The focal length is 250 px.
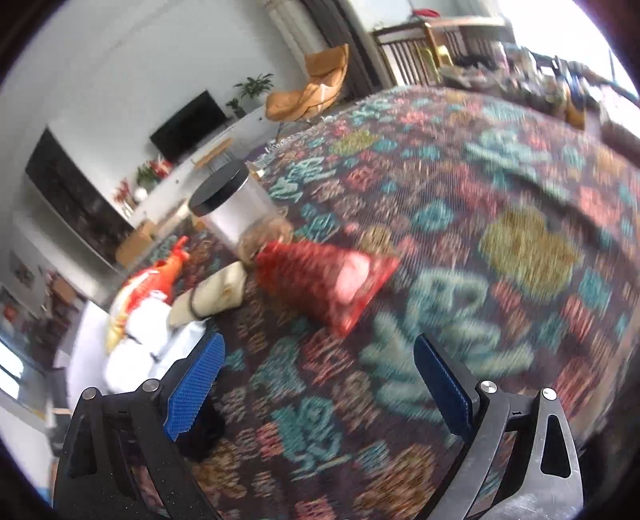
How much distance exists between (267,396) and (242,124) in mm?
2831

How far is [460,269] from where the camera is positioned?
0.191 m

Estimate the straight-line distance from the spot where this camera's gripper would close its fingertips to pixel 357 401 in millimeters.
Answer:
82

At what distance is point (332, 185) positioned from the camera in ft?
1.179

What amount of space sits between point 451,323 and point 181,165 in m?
3.007

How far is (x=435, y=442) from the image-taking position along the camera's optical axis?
0.121 m

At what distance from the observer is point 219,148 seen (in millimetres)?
2233

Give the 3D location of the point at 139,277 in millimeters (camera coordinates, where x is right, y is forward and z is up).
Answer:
(-280, 319, -18)

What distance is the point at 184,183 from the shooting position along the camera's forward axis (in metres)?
2.510

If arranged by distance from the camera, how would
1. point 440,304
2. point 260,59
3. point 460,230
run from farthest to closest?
1. point 260,59
2. point 460,230
3. point 440,304

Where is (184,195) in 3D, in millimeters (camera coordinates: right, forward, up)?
(-1586, 2592, 842)

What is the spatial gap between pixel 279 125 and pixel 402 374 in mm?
2872

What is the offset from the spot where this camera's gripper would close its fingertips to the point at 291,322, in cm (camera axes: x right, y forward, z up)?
(-2.6, 11.2, -2.0)

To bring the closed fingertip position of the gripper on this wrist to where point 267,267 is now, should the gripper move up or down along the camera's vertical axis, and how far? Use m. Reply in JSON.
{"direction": "up", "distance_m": 0.035}

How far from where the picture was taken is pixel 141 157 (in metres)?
2.248

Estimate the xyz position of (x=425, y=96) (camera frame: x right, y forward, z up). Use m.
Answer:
(0.259, 0.445, 0.402)

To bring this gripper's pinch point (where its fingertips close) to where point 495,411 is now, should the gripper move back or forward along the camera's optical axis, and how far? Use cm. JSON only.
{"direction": "back", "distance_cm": 8.0}

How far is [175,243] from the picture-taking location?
1.749ft

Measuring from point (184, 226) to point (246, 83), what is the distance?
254.8 centimetres

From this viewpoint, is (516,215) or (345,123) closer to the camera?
(516,215)

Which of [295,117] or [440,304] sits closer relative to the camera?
[440,304]

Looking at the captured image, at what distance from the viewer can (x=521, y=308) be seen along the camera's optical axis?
0.143 m

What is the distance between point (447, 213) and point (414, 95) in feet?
1.501

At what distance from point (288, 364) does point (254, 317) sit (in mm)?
78

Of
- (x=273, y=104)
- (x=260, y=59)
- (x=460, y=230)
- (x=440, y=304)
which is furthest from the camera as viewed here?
(x=260, y=59)

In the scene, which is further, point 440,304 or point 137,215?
point 137,215

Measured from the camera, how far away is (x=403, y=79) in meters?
1.749
